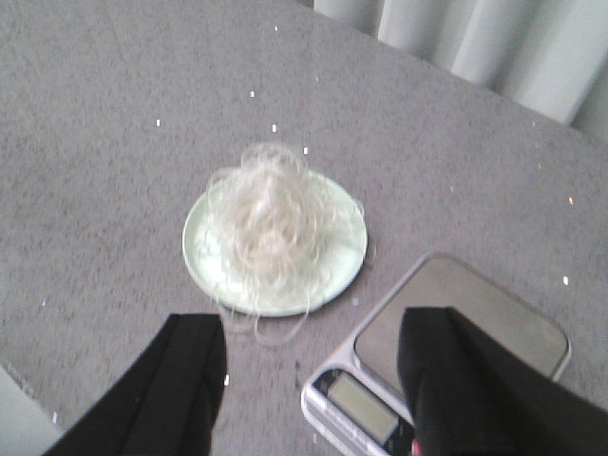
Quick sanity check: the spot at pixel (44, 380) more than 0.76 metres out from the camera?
no

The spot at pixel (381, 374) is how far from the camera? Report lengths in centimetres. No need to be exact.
37 centimetres

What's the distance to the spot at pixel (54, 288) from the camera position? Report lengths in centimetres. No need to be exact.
45 centimetres

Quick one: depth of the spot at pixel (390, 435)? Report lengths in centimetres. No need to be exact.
35 centimetres

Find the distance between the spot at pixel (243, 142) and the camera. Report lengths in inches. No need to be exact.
23 inches

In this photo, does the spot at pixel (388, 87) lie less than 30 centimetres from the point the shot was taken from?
no

